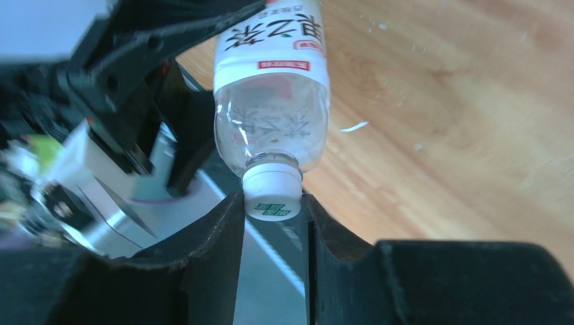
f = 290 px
If you cropped rows off the top of the photo one at a time, which of the white cap located at (272, 193) or the bottle located at (272, 102) would disappear first?
the bottle

Scanning this photo from top to bottom, which do you reach first, the bottle located at (272, 102) or the white cap located at (272, 193)?
the bottle

